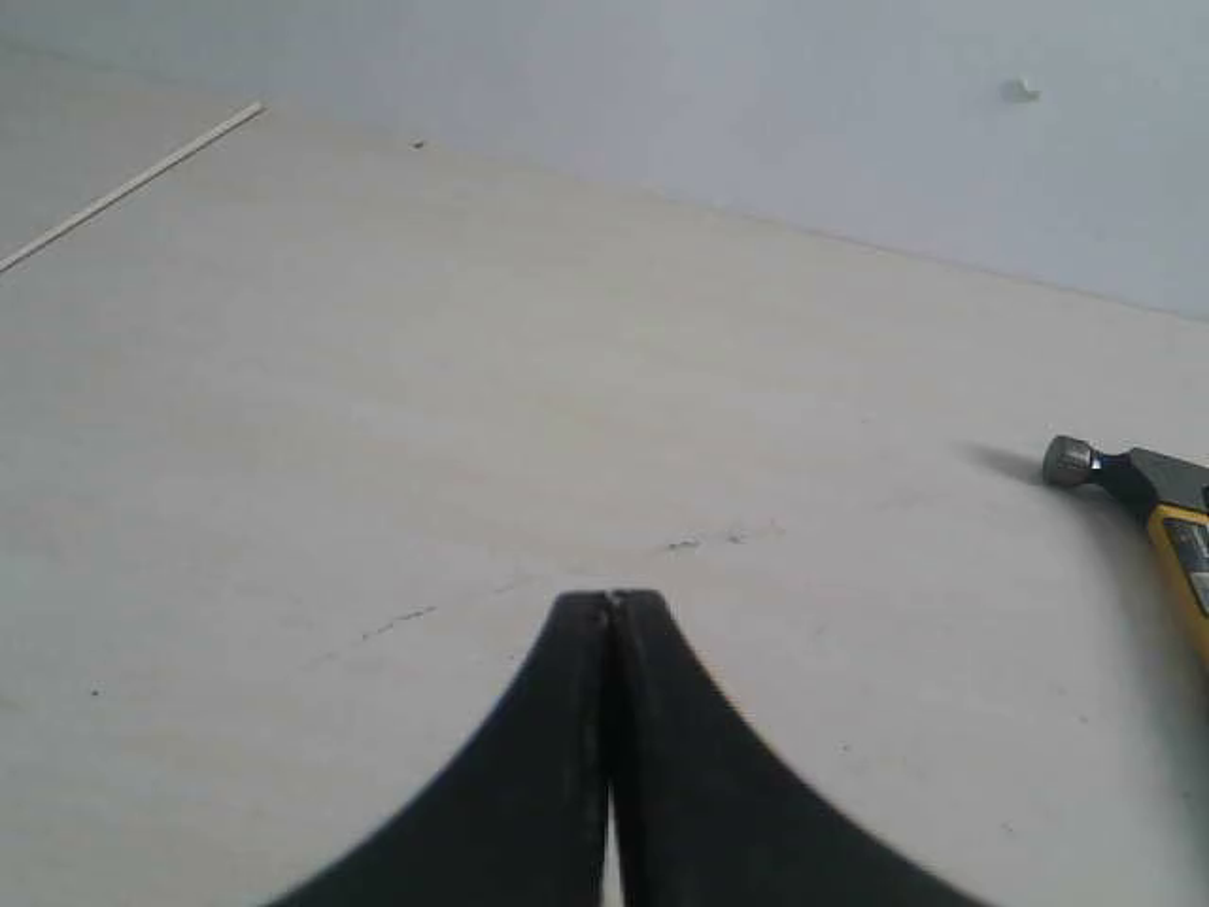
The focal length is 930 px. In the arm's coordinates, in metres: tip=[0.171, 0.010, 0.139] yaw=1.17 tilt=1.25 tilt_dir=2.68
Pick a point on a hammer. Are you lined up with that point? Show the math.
Hammer: at (1134, 475)
Spot straight below the gripper: below the picture
Error right in the picture ~ 0.280 m
Error up in the picture ~ 0.248 m
Picture right, in the arm's axes = (cos(yaw), sin(yaw)) = (cos(1.17), sin(1.17)) = (0.390, 0.921)
Picture up, in the arm's axes = (-sin(yaw), cos(yaw)) = (-0.921, 0.390)
Move = error right * picture right + error up * picture up = 0.280 * (0.390, 0.921) + 0.248 * (-0.921, 0.390) = (-0.119, 0.355) m
New position = tip + move = (0.171, 0.010) + (-0.119, 0.355) = (0.052, 0.365) m
Length of the move = sqrt((-0.119)**2 + 0.355**2) = 0.374 m
Lined up (within 0.02 m)? 0.374 >= 0.02, so no
